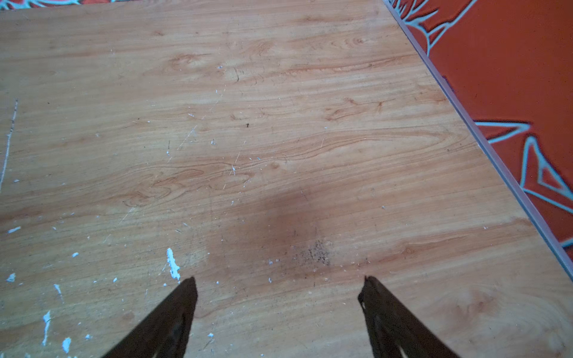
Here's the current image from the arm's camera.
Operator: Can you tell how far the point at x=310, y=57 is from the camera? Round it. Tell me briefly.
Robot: Close to 31 centimetres.
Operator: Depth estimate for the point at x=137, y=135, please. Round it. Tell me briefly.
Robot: It's 24 centimetres away.
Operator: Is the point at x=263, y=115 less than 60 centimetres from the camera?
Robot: Yes.
